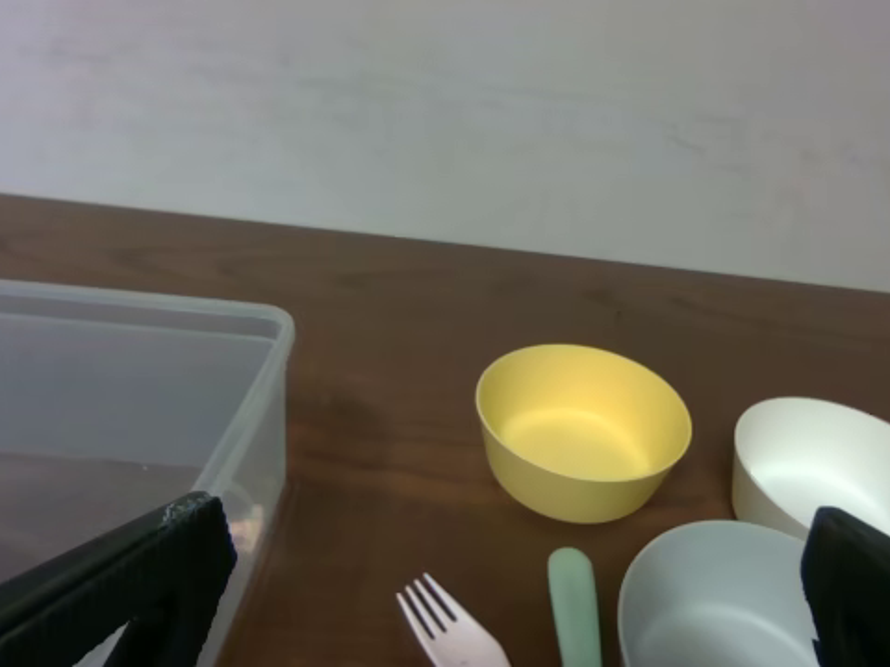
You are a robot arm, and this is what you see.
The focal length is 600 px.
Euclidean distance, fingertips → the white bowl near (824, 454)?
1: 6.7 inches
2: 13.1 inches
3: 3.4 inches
2

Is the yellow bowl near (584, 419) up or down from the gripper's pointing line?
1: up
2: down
2

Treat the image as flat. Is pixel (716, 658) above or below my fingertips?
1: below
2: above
1

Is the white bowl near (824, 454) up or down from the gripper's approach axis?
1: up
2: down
2

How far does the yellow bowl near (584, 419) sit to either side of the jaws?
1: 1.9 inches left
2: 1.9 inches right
2

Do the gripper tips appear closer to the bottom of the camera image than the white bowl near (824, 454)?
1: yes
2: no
1

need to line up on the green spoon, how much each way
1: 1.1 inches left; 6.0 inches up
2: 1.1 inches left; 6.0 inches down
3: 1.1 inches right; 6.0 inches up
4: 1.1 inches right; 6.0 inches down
4

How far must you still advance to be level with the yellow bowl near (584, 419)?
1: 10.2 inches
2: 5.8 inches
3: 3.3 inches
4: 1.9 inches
1

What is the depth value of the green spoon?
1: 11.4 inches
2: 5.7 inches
1

